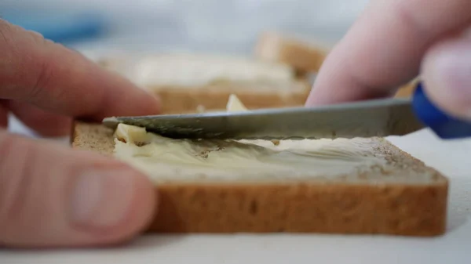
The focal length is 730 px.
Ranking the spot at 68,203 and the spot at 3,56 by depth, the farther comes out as the spot at 3,56.
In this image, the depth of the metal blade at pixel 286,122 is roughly 0.224 m.
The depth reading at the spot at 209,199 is 0.207 m.
